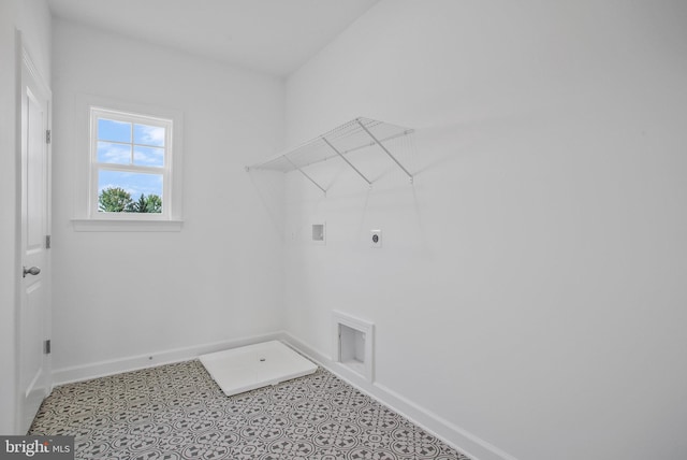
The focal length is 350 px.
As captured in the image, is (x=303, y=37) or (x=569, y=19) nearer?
(x=569, y=19)

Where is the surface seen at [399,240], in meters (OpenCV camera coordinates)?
(0.37, 0.07, 2.28)

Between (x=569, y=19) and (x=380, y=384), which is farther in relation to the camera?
(x=380, y=384)

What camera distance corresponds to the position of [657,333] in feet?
4.03

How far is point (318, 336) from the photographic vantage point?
3.14 m

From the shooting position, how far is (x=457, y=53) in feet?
6.34

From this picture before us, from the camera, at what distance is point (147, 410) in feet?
7.45

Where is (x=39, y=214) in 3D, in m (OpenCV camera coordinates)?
(-1.92, -0.10, 2.22)

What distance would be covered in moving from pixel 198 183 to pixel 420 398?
256cm

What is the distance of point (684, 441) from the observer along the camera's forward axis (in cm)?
118

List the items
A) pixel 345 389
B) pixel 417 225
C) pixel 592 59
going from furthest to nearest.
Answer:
pixel 345 389, pixel 417 225, pixel 592 59

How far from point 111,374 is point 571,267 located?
327 cm

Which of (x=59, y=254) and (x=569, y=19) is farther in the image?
(x=59, y=254)

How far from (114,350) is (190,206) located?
1325mm

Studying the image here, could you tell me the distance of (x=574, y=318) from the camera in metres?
1.44

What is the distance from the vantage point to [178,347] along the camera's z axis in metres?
3.13

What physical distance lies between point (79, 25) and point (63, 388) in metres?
2.73

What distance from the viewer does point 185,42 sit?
299 centimetres

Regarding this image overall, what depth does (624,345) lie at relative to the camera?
1.31 metres

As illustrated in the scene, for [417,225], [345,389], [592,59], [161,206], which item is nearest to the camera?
[592,59]

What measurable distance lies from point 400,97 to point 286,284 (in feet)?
7.31

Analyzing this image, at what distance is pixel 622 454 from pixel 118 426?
2.51 metres

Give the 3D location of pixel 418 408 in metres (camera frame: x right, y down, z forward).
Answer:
(0.45, 1.08, 2.12)
